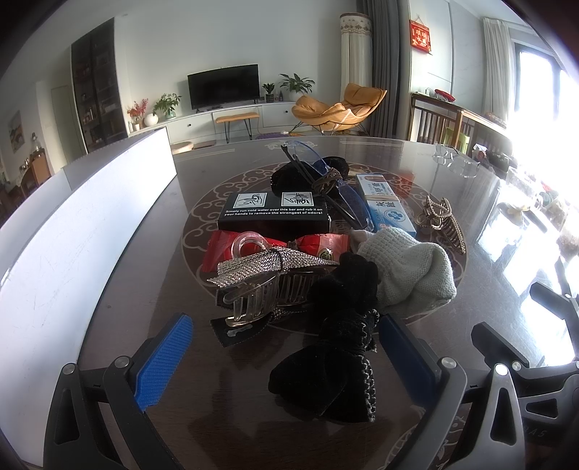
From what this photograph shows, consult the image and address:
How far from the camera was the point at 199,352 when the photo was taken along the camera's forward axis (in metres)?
0.154

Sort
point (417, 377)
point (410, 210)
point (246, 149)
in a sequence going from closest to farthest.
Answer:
point (417, 377), point (410, 210), point (246, 149)

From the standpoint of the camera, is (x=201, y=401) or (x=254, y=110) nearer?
(x=201, y=401)

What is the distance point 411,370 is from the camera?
0.247ft

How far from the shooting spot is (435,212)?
0.251 m

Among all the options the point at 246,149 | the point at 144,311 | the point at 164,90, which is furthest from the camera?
the point at 164,90

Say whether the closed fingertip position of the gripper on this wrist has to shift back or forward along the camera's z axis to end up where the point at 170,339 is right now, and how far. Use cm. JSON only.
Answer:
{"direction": "back", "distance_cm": 3.8}

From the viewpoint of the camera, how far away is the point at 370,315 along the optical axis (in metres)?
0.130

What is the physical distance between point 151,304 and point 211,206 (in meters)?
0.170

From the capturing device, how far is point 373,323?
0.132 metres

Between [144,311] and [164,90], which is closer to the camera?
[144,311]

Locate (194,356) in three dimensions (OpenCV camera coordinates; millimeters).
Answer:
(-70, 82, 152)

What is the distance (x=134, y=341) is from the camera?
0.156 m

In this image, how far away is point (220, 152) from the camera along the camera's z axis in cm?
50.5

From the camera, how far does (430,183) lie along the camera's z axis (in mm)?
367

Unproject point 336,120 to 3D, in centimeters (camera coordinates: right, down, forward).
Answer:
(48.4, -121.0, 177.3)

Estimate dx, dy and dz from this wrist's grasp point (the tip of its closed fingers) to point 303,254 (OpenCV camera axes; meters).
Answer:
(0.014, -0.033, 0.025)

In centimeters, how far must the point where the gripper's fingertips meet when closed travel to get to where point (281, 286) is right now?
2.4

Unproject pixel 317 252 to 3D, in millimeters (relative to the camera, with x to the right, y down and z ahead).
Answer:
(29, 0, 191)

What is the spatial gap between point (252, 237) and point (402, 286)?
0.121 metres

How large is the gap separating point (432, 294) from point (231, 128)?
2.973 m

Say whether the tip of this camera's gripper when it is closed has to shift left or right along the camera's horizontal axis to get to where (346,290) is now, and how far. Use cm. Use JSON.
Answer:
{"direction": "right", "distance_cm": 3.8}

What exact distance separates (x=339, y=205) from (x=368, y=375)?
0.177 meters

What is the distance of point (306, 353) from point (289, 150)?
0.231m

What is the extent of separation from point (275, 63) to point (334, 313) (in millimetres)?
3294

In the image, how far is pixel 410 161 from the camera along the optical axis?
45.7 cm

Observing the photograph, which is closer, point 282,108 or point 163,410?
point 163,410
